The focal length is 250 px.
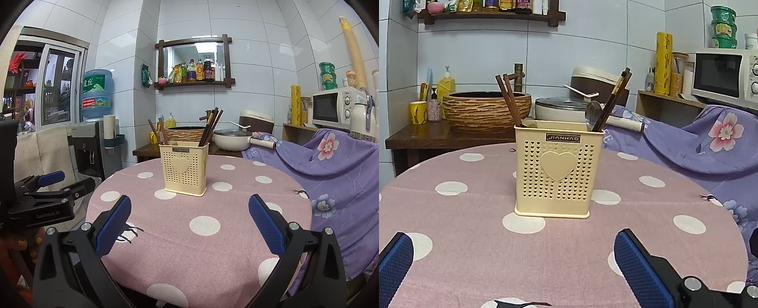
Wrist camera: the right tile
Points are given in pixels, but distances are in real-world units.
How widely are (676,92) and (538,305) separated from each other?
4.437 ft

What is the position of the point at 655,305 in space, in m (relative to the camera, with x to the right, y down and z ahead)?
(0.034, 0.053, 0.075)

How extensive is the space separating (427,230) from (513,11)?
114.6cm

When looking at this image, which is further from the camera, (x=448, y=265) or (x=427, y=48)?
(x=427, y=48)

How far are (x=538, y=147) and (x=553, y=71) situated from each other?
3.457 ft

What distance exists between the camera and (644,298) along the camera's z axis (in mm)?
85

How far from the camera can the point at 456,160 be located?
0.647m

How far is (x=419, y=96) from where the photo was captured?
46.14 inches

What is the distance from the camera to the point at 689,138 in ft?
3.241

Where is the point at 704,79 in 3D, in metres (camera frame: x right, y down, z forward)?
(0.699, -0.364, 1.089)

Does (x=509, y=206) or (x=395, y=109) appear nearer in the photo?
(x=509, y=206)

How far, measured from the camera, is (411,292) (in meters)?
0.218

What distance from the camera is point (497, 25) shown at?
3.878ft

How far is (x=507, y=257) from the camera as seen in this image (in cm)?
31.8

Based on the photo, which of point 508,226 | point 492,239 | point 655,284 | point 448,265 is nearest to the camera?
point 655,284

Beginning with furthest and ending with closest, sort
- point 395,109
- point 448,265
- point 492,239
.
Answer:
1. point 395,109
2. point 492,239
3. point 448,265

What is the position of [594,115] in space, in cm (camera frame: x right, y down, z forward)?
(4.5, -6.4, 42.2)

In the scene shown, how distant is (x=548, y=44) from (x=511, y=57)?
0.217 m

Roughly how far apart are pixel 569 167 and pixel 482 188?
215 mm

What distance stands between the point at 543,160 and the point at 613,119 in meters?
0.654

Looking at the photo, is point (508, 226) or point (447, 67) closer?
point (508, 226)

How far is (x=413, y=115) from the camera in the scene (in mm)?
1019

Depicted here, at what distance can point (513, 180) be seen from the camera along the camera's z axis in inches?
22.26
